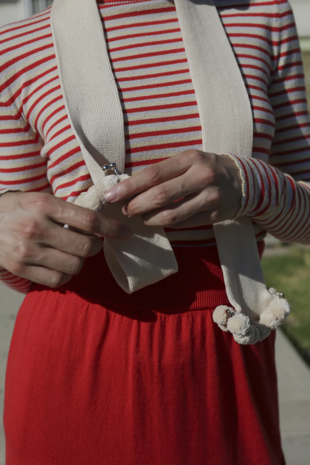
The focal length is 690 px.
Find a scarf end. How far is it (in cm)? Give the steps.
Position in the image: (254, 327)
Opposite edges: (221, 328), (290, 310)
Span in the image = sqrt((290 - 221)^2 + (328 - 310)^2) = 71 px
Physical span: about 8.2 cm
Distance from the camera = focal length * physical span / span in the image = 690 * 8.2 / 71 = 79.7 cm
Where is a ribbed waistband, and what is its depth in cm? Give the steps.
Position in the image: (161, 294)
Opposite edges: (33, 288), (261, 253)
Span in the image = sqrt((261 - 33)^2 + (288 - 253)^2) = 231 px
Physical span: about 27.5 cm
Distance from the camera = focal length * physical span / span in the image = 690 * 27.5 / 231 = 82.1 cm
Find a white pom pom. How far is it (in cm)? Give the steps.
Position in the image: (275, 313)
Opposite edges: (264, 325), (286, 300)
Span in the image = sqrt((286 - 264)^2 + (325 - 300)^2) = 33 px
Physical span: about 3.9 cm
Distance from the camera = focal length * physical span / span in the image = 690 * 3.9 / 33 = 81.5 cm
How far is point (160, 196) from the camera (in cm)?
71.2
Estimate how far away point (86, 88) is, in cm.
79.1
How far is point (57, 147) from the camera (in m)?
0.805
